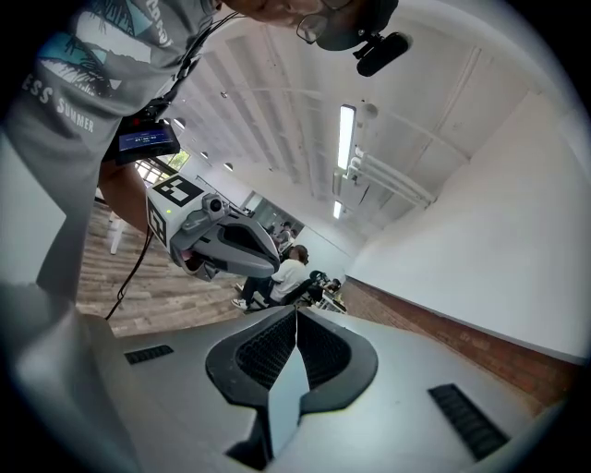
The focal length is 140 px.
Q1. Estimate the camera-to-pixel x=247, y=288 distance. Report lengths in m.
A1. 1.77

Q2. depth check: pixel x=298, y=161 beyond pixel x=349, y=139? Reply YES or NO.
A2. YES

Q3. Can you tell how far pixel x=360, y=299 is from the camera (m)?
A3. 2.29

